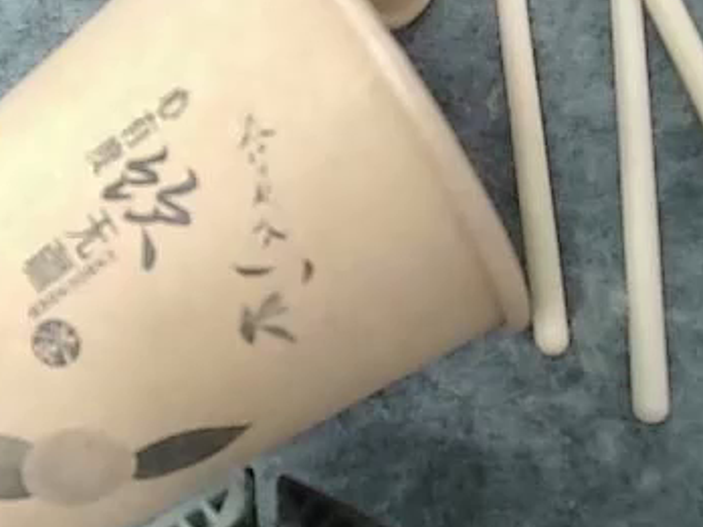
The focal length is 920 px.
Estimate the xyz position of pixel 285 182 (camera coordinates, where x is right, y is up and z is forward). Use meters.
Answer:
(-0.008, 0.010, 0.111)

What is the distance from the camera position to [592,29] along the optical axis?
0.171m

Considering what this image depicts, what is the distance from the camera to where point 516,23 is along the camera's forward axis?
0.171 m

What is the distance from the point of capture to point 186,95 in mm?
115

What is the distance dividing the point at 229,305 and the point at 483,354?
0.196ft

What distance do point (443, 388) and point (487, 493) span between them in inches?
0.77

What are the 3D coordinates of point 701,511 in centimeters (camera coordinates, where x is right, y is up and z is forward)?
(5.8, -4.1, 15.1)

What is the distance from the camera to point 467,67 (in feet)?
0.580

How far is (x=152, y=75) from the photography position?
118mm

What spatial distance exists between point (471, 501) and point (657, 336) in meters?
0.042

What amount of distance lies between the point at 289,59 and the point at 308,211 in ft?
0.059

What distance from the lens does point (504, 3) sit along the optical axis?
6.79 inches

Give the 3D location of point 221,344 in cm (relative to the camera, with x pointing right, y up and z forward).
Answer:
(-1.7, -1.0, 11.7)

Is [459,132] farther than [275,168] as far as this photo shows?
Yes

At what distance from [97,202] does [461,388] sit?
73 millimetres

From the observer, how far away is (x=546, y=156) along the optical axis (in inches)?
6.55

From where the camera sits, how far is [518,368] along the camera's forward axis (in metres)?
0.158

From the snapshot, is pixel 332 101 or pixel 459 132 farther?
pixel 459 132

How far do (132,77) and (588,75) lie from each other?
87 millimetres

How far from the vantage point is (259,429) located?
0.126 meters

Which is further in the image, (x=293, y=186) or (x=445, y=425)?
(x=445, y=425)
